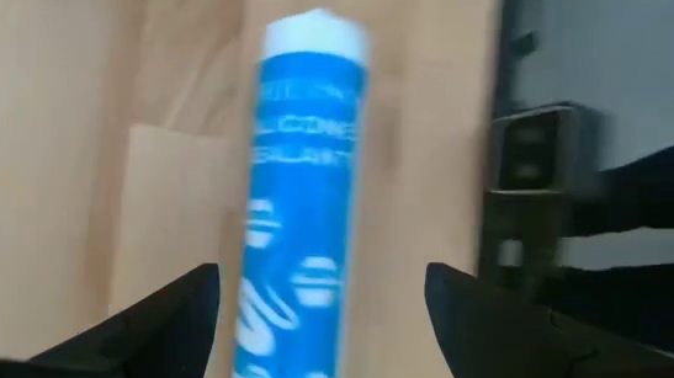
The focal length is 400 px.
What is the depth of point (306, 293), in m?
0.16
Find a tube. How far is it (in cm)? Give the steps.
Location: (298, 198)
Opposite edges: (247, 218), (350, 226)
Apparent size = √((350 − 247)² + (226 − 218)²) = 103 px
Actual size ≈ 4.3 cm
Depth = focal length × actual size ÷ apparent size = 400 × 4.3 ÷ 103 = 16.7 cm
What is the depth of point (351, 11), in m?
0.21
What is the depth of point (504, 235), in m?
0.23
